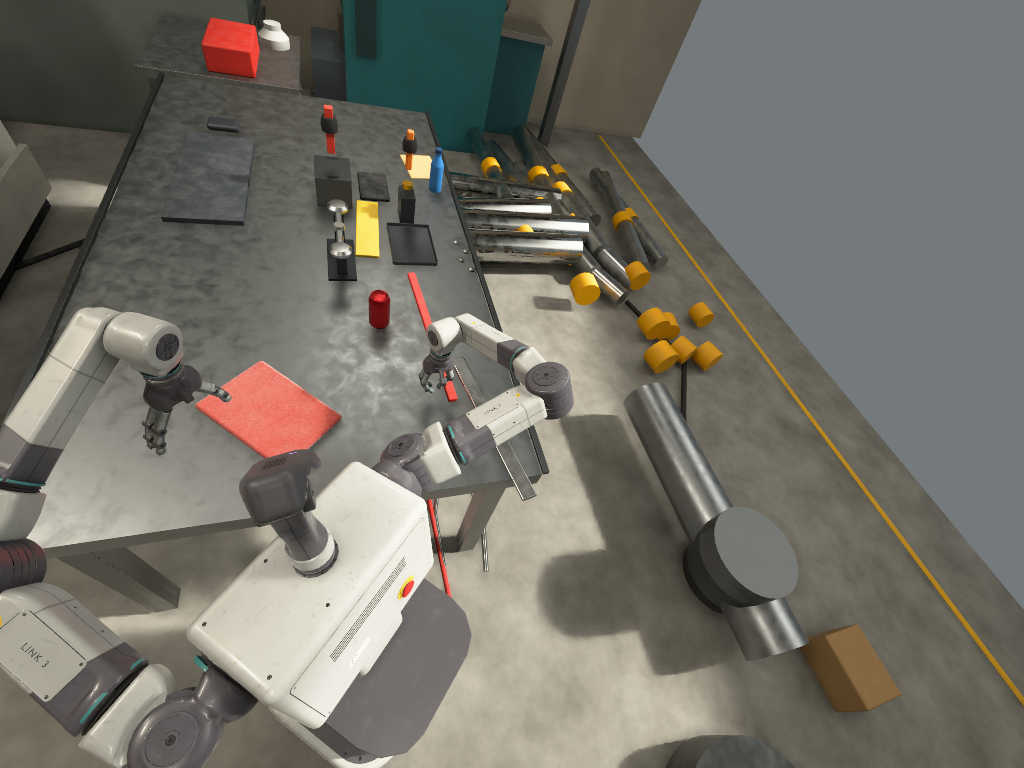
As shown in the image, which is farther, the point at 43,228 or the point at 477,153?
the point at 477,153

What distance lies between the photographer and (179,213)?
63.98 inches

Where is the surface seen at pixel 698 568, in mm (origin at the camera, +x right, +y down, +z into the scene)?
(801, 793, 1903)

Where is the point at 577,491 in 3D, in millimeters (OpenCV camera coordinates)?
(342, 561, 2313)

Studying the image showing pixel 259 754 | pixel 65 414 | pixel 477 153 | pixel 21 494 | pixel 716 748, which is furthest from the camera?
pixel 477 153

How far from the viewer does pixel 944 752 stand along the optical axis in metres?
1.96

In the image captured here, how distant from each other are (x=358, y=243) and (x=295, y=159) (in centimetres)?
67.2

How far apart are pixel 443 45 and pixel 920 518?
478.6cm

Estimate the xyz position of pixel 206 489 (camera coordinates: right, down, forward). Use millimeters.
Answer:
(-756, 261, 1096)

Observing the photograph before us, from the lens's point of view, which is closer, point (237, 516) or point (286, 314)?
point (237, 516)

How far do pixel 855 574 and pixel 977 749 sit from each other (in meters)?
0.77

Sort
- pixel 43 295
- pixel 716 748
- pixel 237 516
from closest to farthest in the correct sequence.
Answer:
pixel 237 516 → pixel 716 748 → pixel 43 295

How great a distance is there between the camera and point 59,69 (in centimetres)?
286.9

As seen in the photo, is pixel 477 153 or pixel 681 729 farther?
pixel 477 153

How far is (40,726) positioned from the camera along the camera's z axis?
1366mm

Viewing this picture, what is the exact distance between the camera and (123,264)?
145.2 centimetres

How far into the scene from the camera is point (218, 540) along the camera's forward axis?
1.79 m

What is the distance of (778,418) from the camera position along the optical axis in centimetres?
302.9

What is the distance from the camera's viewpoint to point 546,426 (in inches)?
99.26

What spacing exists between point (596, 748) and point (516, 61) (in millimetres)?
5127

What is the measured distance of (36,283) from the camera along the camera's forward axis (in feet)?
7.55

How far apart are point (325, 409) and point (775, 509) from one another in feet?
8.21

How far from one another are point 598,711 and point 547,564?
57.4cm
